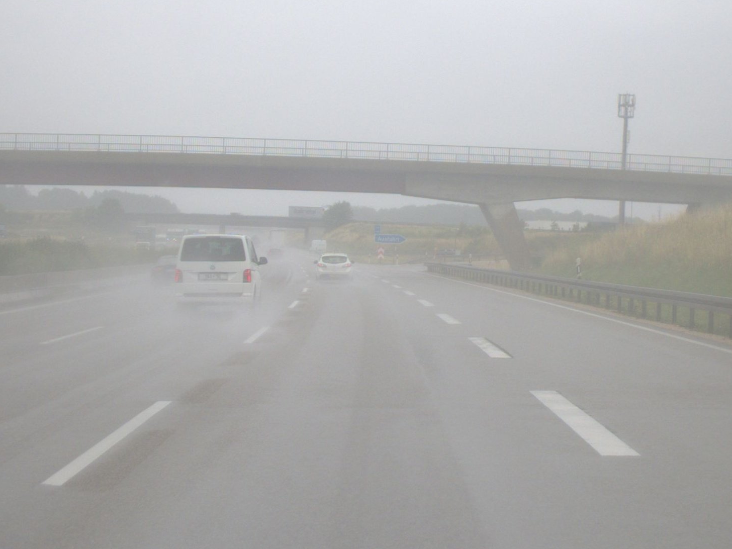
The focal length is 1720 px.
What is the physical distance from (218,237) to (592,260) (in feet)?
55.4

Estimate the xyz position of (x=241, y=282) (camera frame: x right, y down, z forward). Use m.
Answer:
(-2.81, 0.19, 38.85)

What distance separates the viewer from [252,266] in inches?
1532

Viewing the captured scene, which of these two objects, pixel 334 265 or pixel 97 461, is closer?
pixel 97 461

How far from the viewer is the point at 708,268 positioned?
191ft

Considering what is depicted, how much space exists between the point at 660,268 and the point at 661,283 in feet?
13.1

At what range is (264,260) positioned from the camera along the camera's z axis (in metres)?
39.2

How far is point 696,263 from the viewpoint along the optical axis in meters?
61.1

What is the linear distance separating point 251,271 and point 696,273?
24.3m

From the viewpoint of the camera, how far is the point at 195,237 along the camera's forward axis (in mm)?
39097

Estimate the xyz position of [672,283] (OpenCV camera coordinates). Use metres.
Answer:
(10.73, 0.32, 60.10)

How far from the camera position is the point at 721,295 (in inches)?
2037

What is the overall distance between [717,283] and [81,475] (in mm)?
43632

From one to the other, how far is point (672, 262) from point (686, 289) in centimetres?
876

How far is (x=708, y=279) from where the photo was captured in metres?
55.9

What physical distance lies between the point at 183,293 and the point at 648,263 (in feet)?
113

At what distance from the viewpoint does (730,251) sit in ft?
186

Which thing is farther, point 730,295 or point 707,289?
point 707,289

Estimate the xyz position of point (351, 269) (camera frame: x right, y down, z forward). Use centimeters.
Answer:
(-69, -25, 7984)

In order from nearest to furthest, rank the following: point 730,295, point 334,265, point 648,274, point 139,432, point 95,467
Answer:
point 95,467, point 139,432, point 730,295, point 648,274, point 334,265

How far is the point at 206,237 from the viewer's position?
38.9 m

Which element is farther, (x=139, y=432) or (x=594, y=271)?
(x=594, y=271)

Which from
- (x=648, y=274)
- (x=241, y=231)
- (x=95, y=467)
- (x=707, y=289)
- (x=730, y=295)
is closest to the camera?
(x=95, y=467)
